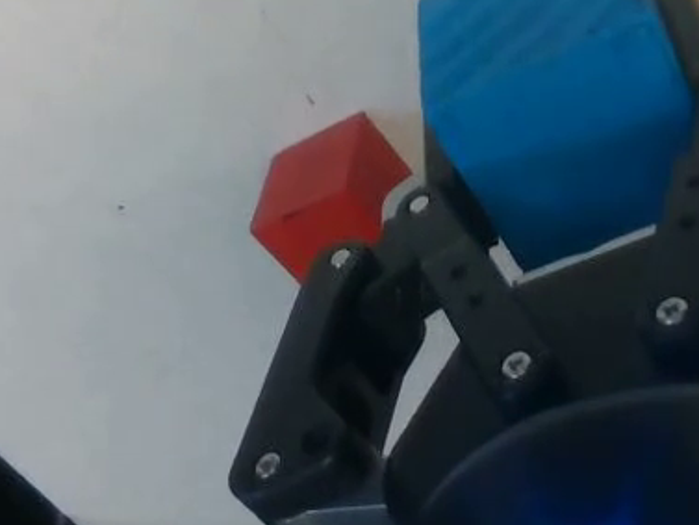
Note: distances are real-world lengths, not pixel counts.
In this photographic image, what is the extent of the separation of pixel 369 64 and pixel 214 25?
63 millimetres

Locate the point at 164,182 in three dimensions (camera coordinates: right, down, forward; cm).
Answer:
(-8.2, -3.6, 51.2)

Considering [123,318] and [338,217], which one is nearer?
[338,217]

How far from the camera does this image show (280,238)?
0.453 m

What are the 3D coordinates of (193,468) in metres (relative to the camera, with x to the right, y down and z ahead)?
(-0.089, 0.118, 0.662)

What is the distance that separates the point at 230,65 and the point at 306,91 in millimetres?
32

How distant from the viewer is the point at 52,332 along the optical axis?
1.955 feet

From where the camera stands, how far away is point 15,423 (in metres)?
0.656

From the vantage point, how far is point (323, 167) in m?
0.454

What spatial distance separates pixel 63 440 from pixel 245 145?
0.257 meters

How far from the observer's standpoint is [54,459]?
26.54 inches

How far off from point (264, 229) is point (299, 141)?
50 millimetres

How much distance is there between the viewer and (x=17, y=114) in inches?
19.59

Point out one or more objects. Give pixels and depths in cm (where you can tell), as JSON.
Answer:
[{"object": "blue cube", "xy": [557, 82]}, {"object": "red cube", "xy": [327, 193], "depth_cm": 43.8}]

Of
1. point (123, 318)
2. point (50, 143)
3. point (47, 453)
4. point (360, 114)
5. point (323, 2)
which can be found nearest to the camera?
point (323, 2)

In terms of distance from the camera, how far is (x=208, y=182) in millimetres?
508

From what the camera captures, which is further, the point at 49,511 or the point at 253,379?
the point at 49,511

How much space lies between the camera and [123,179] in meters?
0.514
